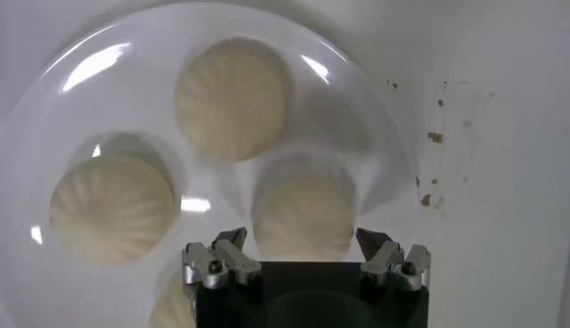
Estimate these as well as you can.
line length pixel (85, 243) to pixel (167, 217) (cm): 5.4
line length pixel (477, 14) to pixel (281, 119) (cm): 19.1
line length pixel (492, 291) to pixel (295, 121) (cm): 25.1
